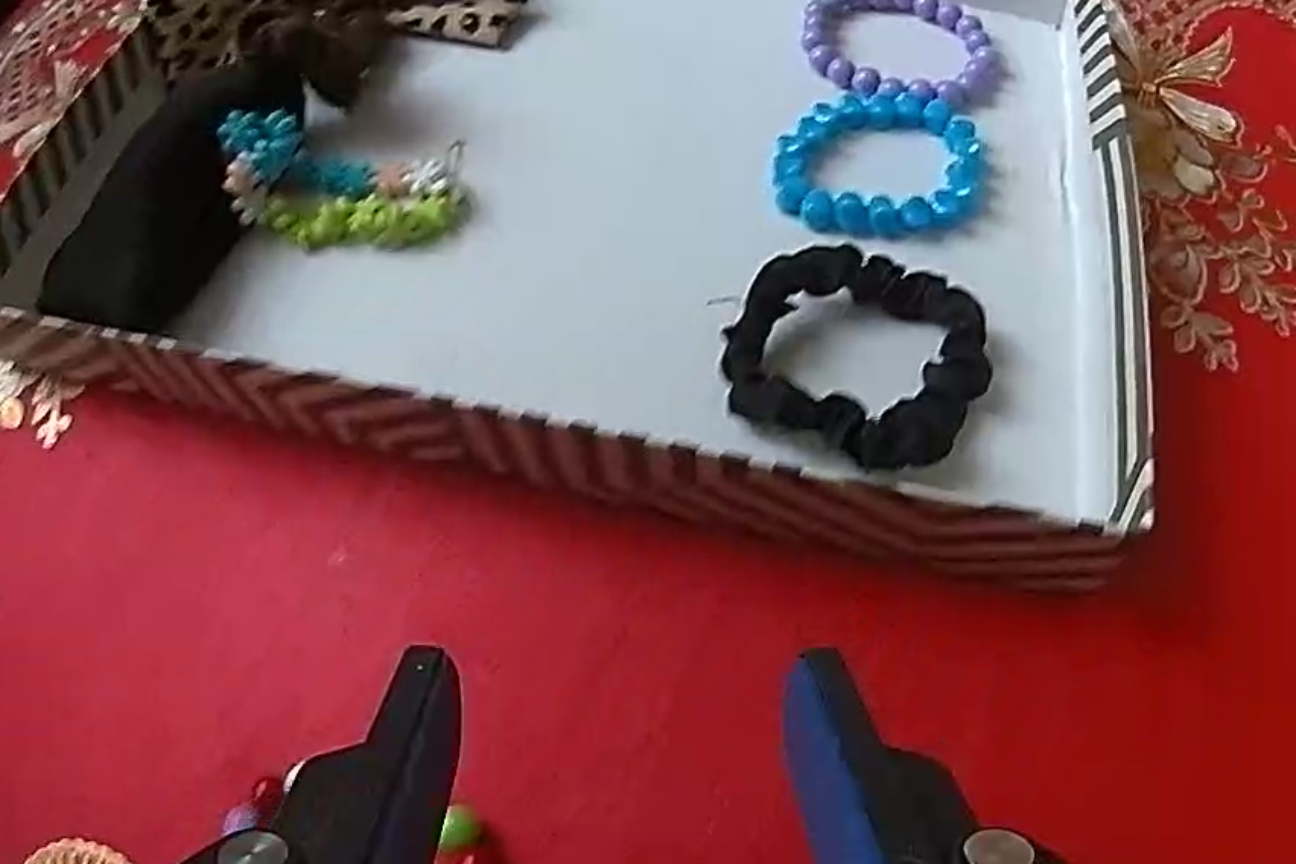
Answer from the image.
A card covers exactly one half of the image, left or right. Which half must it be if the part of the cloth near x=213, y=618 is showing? right
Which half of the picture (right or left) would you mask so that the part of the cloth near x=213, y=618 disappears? left
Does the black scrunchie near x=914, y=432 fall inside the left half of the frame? no
